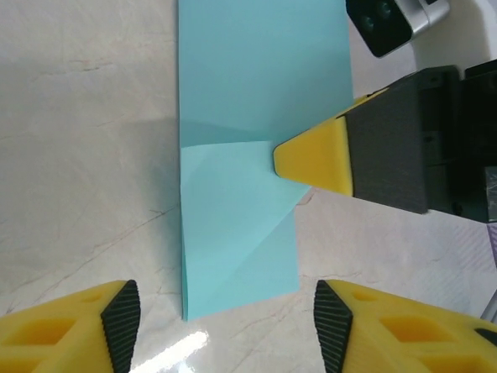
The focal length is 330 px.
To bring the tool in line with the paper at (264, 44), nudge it right.
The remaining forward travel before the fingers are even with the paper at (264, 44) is 14 centimeters.
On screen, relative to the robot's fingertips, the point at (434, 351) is lower.
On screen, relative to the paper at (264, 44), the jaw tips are lower.
